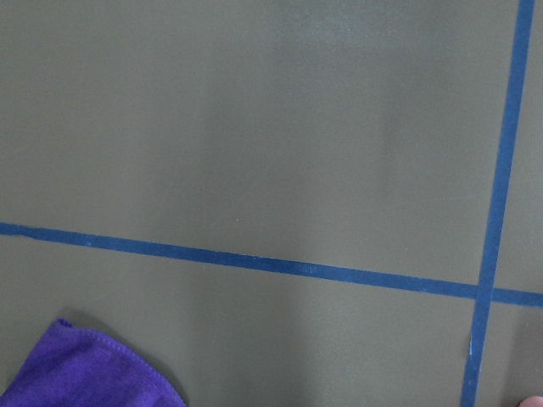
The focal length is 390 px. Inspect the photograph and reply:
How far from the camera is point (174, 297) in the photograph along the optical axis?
0.963ft

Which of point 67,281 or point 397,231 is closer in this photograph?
point 397,231

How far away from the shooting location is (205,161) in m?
0.286

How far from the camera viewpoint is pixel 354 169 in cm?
27.5

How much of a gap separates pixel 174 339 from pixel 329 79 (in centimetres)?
22.2

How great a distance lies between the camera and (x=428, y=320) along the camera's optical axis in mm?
275

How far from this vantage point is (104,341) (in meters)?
0.293

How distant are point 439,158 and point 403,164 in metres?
0.025

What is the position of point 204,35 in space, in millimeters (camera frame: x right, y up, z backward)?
(-49, 120, -281)

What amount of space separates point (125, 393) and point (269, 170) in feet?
0.630

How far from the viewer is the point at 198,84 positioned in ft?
0.930

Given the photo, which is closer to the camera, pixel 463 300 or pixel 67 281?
pixel 463 300

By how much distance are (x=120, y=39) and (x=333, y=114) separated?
16.6 centimetres

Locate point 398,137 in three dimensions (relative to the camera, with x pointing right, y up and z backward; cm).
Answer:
(8.7, 4.5, -27.1)

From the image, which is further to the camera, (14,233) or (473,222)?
(14,233)

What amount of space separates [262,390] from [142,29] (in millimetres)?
279

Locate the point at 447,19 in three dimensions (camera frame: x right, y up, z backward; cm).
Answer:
(11.8, 12.3, -26.4)

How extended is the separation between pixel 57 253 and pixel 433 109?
0.296 meters

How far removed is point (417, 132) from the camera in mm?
269

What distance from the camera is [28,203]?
0.301 meters

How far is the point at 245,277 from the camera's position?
0.287 meters
